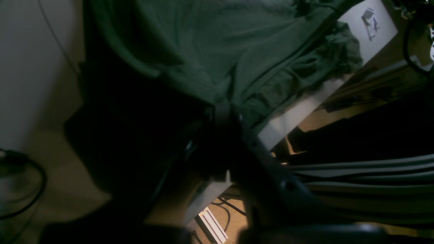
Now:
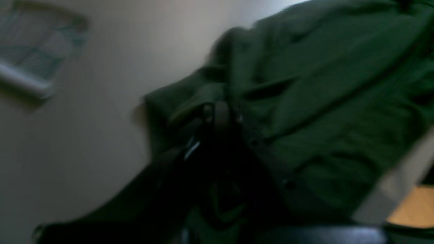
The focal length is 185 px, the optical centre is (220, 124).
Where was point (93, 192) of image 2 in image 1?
[11, 85]
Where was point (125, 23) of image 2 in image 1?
out of view
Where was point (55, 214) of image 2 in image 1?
out of view
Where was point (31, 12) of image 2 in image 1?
out of view
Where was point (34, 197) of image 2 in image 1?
out of view
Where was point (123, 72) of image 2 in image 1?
out of view
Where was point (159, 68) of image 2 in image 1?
out of view
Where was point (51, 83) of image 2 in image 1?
out of view
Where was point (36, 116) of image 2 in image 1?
out of view
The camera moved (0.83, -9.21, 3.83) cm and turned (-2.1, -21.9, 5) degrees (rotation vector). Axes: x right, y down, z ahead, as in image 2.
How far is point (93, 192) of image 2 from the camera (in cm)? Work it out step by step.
Same point in image 1: (11, 85)
Lens distortion: too large to triangulate
Depth by eye ~ 17.4 cm
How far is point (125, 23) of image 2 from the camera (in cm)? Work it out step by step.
Same point in image 1: out of view, so can't triangulate
Depth by eye ~ 21.5 cm
